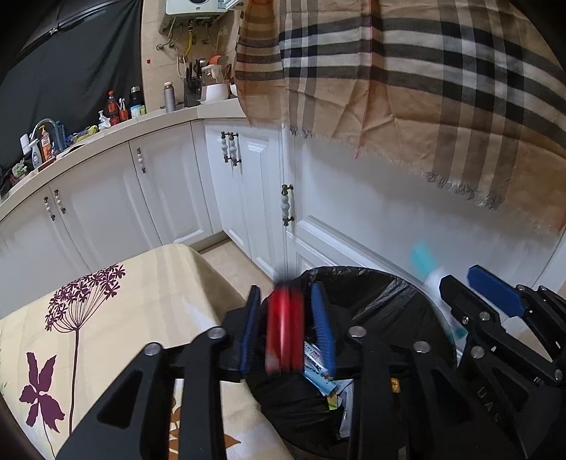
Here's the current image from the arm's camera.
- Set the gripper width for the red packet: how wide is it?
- 1.8 cm
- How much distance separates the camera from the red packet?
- 9.4 cm
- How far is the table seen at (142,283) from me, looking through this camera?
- 20.9 cm
